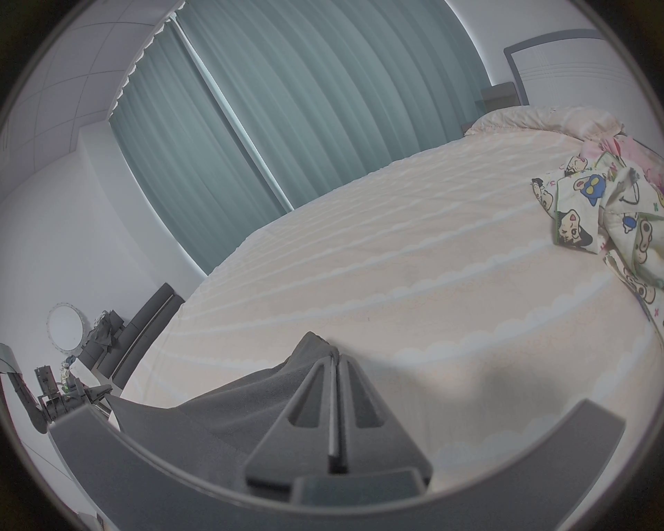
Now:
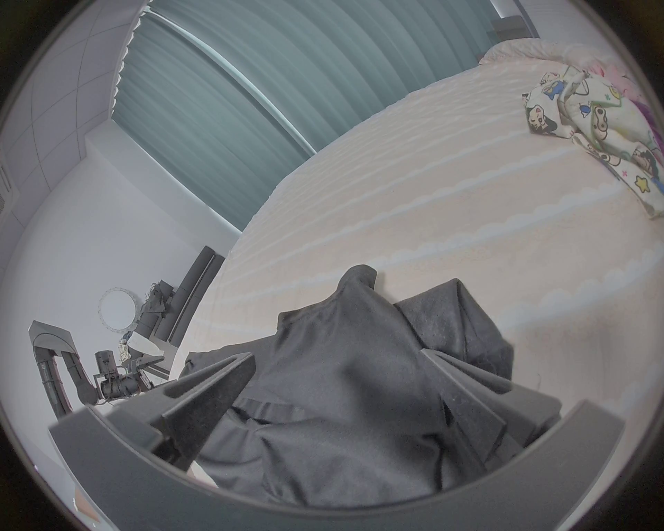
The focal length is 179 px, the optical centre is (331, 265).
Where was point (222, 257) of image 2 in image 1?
[181, 299]
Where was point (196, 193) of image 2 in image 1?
[167, 225]
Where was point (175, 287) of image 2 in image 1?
[126, 321]
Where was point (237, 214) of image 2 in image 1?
[204, 255]
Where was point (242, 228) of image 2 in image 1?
[207, 272]
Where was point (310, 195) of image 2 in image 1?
[270, 272]
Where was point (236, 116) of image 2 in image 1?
[219, 155]
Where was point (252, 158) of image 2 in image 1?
[229, 202]
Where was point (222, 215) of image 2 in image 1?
[189, 253]
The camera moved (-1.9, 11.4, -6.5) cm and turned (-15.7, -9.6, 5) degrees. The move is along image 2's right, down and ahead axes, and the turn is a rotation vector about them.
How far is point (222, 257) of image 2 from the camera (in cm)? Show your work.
Same point in image 1: (181, 299)
Lens distortion: too large to triangulate
Estimated depth: about 206.4 cm
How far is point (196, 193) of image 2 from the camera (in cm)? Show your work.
Same point in image 1: (167, 225)
Lens distortion: too large to triangulate
Estimated depth: about 181.3 cm
